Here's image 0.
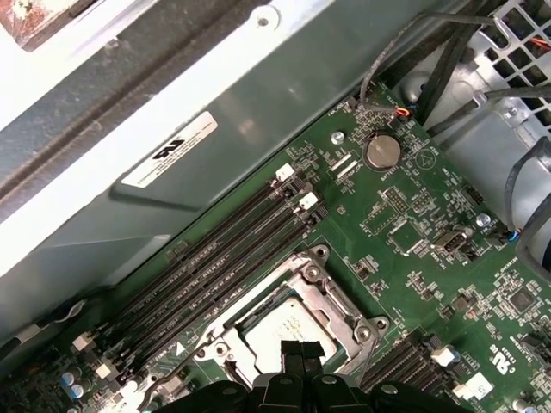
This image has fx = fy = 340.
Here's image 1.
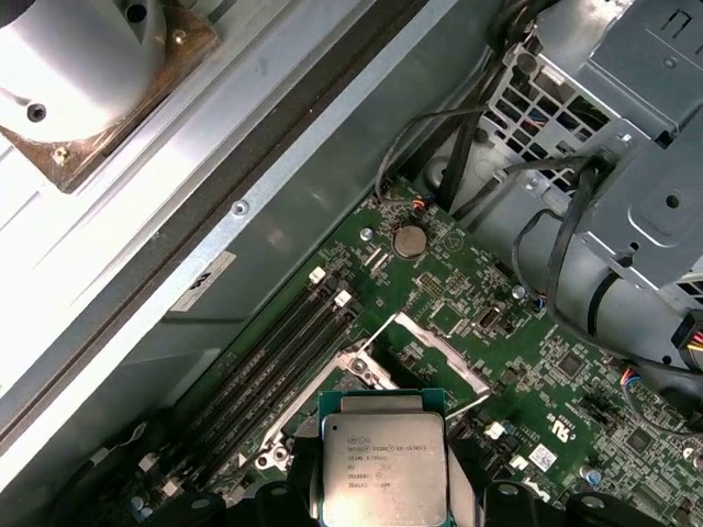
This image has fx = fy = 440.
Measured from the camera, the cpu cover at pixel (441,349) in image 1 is 10.4 inches away.
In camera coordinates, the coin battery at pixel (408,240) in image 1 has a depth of 10.6 inches.
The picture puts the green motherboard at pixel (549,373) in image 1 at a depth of 10.3 inches.
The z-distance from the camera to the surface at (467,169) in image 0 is 8.7 inches.
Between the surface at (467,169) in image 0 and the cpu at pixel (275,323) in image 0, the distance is 6.2 inches.
